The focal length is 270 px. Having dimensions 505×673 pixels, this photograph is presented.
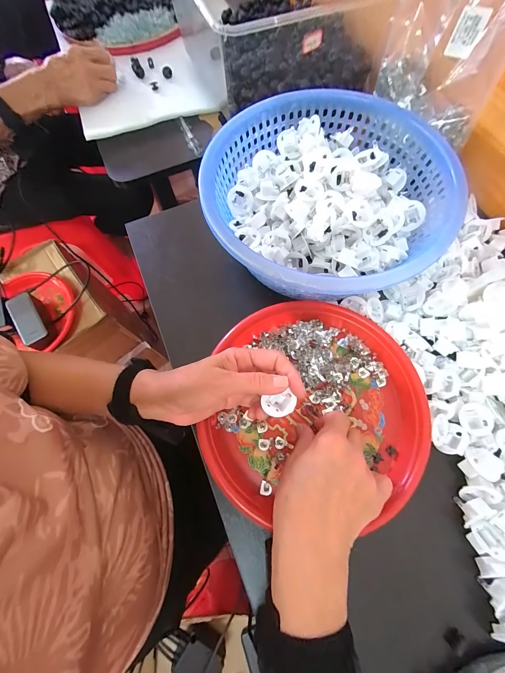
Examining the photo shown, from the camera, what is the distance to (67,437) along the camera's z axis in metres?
0.277

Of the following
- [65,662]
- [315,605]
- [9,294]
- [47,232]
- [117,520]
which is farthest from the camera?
[47,232]

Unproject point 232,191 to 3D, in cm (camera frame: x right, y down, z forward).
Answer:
(-2.6, -18.6, 34.4)

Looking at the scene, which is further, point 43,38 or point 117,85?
point 43,38

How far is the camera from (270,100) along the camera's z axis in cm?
33.8

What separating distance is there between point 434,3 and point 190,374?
1.705 ft

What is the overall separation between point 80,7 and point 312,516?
3.052ft

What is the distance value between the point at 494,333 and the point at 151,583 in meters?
0.455

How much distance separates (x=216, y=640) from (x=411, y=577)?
48.2 cm

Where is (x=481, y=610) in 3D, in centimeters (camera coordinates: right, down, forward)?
(21.6, 25.9, 25.4)

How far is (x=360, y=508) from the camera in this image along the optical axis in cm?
20.2

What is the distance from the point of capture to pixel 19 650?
17.0 centimetres

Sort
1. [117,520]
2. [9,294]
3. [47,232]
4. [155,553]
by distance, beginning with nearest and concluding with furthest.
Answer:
[117,520] → [155,553] → [9,294] → [47,232]

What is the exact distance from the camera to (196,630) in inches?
20.62

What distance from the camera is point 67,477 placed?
0.247 metres

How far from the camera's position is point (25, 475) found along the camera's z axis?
0.223 meters

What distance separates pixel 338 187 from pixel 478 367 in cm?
26.0

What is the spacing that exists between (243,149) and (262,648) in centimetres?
47.9

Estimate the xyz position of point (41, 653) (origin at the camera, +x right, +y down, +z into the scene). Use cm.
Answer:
(-14.2, 21.3, 18.1)

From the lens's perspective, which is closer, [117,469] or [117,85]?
[117,469]

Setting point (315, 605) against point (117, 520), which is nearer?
point (315, 605)

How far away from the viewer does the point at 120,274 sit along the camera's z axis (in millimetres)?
1000

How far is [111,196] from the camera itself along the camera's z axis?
71.2cm
